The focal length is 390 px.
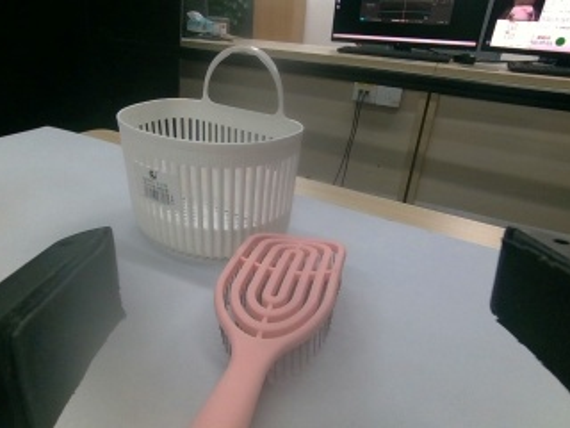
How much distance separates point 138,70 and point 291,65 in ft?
1.83

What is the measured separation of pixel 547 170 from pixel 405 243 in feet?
3.85

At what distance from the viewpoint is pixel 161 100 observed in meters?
0.37

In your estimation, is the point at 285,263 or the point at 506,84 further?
the point at 506,84

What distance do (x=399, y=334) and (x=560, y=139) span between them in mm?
1272

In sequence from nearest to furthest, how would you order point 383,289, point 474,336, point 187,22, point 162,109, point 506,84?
1. point 474,336
2. point 383,289
3. point 162,109
4. point 506,84
5. point 187,22

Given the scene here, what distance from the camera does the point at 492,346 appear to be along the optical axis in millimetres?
249

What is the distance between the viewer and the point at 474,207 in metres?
1.42

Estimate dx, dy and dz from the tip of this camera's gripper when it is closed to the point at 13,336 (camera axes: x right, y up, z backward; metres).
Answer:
(-0.042, -0.008, 0.061)

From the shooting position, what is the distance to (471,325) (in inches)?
10.47

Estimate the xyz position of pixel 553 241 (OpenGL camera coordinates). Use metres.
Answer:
(0.056, -0.006, -0.083)

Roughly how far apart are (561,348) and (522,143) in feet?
4.63

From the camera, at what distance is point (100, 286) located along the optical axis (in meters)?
0.08

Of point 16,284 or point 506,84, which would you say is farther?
point 506,84

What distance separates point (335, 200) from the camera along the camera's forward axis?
1.615ft

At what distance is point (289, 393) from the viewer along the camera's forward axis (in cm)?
20.7

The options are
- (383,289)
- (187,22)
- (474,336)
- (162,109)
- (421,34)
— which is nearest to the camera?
(474,336)

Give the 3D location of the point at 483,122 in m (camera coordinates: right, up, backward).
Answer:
(0.655, 0.303, -1.298)

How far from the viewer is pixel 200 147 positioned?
0.26 metres

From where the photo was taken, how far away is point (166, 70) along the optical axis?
1325 mm

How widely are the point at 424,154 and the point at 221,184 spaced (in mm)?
1289

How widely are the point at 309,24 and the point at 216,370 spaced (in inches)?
109.67

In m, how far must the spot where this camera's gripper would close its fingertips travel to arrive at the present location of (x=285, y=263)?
0.15

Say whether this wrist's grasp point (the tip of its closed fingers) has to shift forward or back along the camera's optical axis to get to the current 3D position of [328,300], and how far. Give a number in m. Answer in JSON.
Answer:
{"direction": "forward", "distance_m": 0.107}

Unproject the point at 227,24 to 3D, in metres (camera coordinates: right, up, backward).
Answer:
(-0.300, 0.979, -1.977)

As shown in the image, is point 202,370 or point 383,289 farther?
point 383,289

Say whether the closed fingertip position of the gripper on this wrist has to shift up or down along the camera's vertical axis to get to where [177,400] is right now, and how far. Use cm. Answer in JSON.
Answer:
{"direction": "down", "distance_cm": 8.8}
